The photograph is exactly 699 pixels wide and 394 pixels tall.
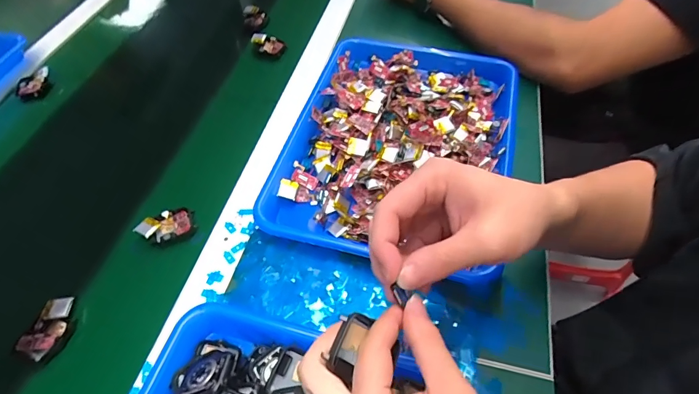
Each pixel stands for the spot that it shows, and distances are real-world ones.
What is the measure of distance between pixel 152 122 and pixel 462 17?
1.18m

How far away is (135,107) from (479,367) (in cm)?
138.3

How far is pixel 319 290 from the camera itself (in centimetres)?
37.6

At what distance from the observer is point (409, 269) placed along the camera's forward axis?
0.23m

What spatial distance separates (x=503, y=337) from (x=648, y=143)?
50.3cm

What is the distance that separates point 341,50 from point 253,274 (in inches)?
12.85

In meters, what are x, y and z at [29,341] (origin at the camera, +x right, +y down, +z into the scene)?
(-0.284, 0.128, 0.349)

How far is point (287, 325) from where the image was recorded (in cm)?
33.2

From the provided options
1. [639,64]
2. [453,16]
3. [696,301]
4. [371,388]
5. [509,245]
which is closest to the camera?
[371,388]

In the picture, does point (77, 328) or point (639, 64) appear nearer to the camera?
point (77, 328)

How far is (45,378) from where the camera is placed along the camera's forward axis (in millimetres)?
343

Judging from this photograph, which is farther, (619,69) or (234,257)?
(619,69)

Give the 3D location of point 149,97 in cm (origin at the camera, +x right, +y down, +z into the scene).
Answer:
(-69.2, -34.3, 135.8)

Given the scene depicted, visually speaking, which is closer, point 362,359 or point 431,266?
point 362,359

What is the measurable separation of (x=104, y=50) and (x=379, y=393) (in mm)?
1085

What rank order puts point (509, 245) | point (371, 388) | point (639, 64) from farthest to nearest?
point (639, 64) > point (509, 245) > point (371, 388)

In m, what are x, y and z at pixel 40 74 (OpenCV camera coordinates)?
(-0.442, -0.176, 0.564)

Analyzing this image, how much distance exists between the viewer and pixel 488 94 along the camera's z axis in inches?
19.34

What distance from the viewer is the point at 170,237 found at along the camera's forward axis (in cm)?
40.9

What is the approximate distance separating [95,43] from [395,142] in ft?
2.81

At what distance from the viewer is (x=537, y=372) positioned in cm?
33.0

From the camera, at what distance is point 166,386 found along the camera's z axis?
31.1 centimetres

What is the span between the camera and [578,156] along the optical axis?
0.71 meters
